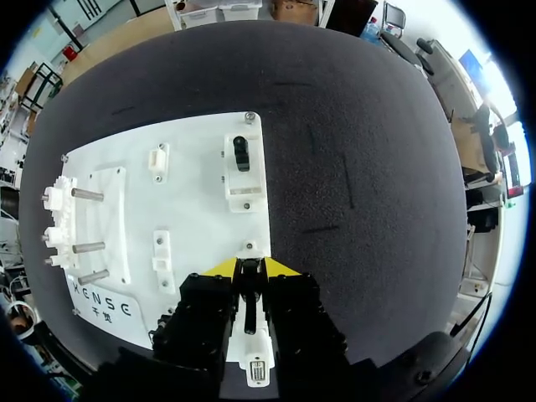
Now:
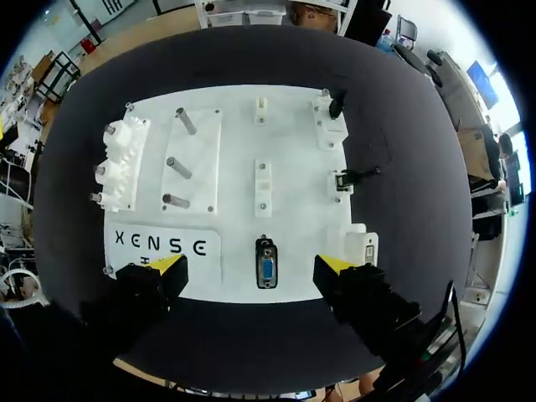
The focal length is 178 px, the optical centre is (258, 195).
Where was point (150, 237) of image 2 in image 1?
[93, 293]
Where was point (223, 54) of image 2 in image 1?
[144, 80]
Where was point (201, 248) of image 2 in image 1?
[126, 309]
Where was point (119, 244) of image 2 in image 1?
[77, 293]
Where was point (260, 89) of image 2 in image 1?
[165, 128]
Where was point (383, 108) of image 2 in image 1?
[350, 123]
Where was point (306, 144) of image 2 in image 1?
[211, 207]
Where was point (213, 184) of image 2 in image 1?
[121, 257]
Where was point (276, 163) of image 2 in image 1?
[177, 234]
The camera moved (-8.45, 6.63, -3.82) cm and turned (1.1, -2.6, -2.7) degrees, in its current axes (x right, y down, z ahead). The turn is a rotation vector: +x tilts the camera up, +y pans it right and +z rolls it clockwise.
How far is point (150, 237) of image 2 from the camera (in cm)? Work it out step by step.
Match in image 1: (93, 293)
Lens distortion: too large to triangulate
Depth by eye ≈ 16.2 cm
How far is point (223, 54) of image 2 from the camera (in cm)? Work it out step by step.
Match in image 1: (144, 80)
Lens distortion: too large to triangulate
Depth by eye ≈ 21.7 cm
